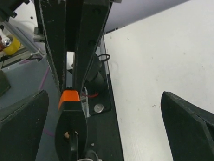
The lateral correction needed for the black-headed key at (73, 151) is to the left.
